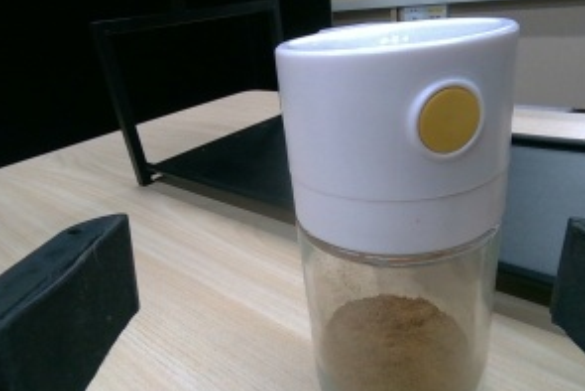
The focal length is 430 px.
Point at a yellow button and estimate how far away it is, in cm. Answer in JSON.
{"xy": [449, 120], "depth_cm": 9.3}
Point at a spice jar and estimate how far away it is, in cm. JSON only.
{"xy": [395, 88], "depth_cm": 9.0}
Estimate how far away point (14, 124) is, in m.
1.028
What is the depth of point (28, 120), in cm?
104.7
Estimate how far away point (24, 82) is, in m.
1.029
